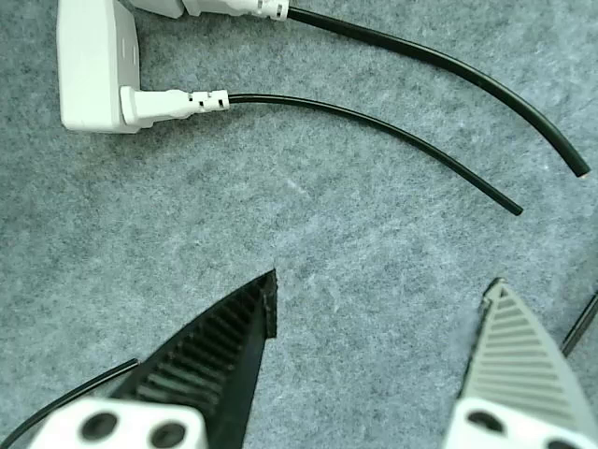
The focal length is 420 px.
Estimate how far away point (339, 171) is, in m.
0.181
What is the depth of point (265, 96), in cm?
17.0
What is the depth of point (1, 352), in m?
0.208
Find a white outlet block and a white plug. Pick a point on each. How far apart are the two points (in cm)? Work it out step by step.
White outlet block: at (94, 65), depth: about 14.9 cm
White plug: at (172, 100), depth: about 15.9 cm
Difference across the image: about 2.6 cm
Depth difference = 15.9 - 14.9 = 1.0 cm
Distance = sqrt(difference across the image^2 + depth difference^2) = sqrt(2.6^2 + 1.0^2) = 2.8 cm
